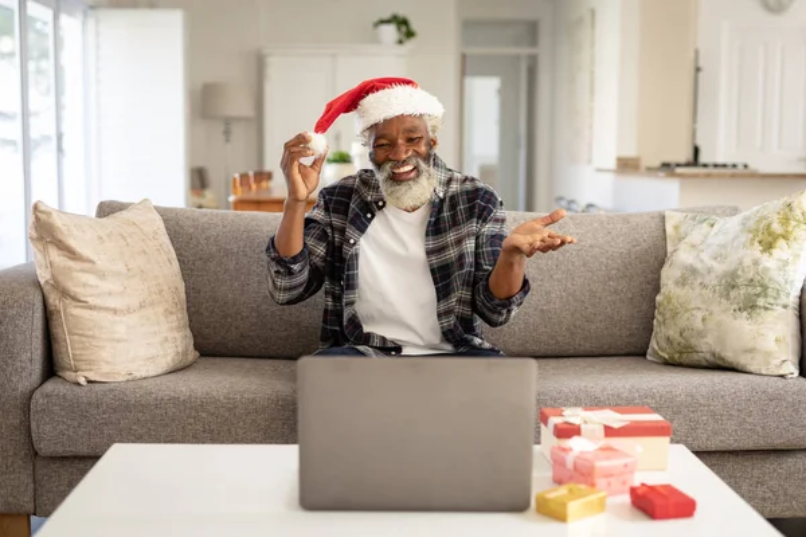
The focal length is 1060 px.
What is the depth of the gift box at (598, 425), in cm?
167.9
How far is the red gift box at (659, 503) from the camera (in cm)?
144.6
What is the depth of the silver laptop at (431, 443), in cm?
143.2
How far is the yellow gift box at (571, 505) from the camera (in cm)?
144.2
